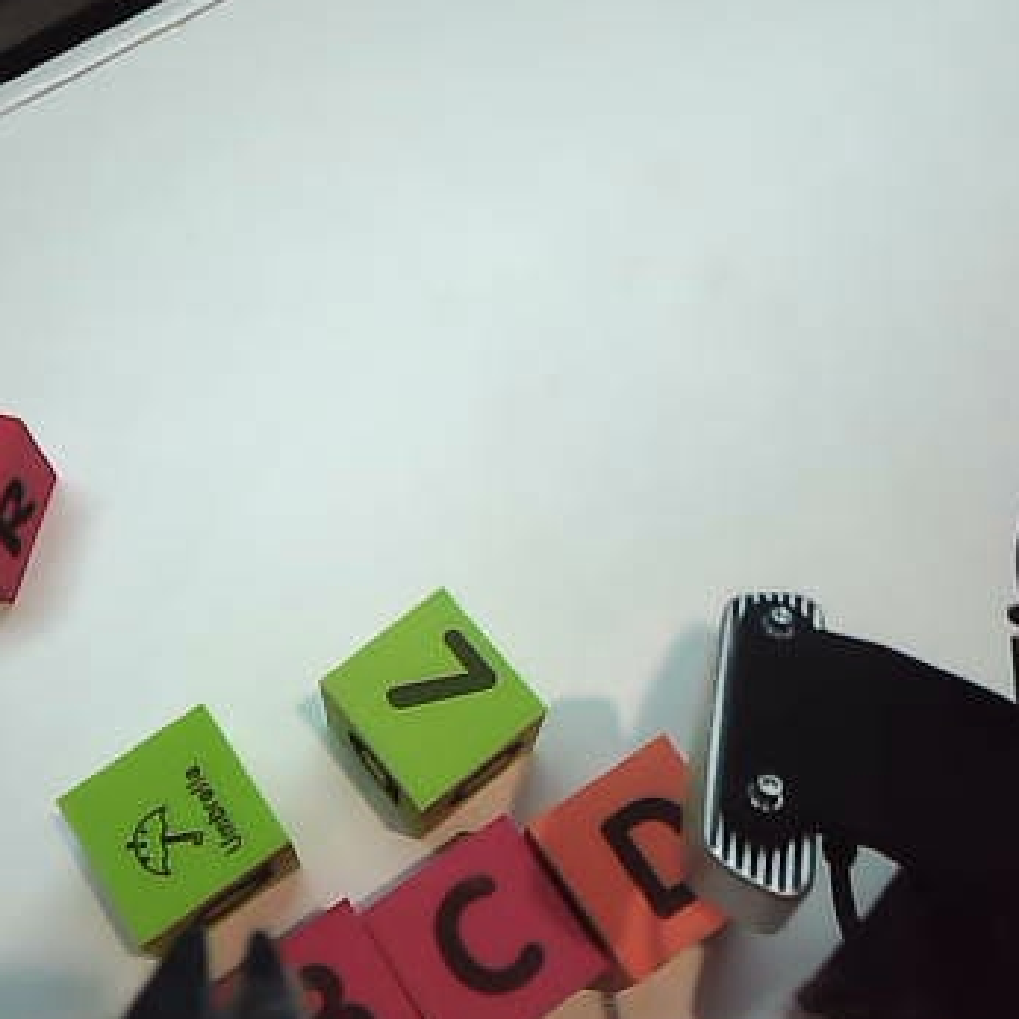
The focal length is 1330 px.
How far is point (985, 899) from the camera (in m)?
0.272
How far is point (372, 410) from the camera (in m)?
0.503
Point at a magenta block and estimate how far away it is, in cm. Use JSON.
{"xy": [481, 938], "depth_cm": 37.6}
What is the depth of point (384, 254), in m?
0.532
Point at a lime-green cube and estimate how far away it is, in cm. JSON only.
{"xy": [181, 834], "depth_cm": 39.2}
